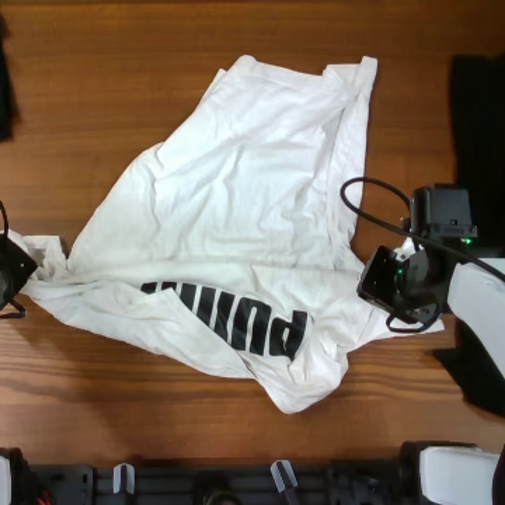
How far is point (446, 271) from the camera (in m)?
0.62
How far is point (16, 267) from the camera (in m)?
0.81
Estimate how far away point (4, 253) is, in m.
0.80
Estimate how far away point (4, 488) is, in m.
0.66
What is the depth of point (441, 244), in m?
0.64
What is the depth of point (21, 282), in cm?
80.8
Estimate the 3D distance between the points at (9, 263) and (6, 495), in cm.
28.0
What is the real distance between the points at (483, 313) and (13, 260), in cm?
53.9
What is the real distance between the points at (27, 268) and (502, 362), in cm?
54.5
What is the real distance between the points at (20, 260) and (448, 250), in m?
0.50
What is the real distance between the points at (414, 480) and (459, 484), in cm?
10.4
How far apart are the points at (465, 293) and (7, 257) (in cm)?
52.8
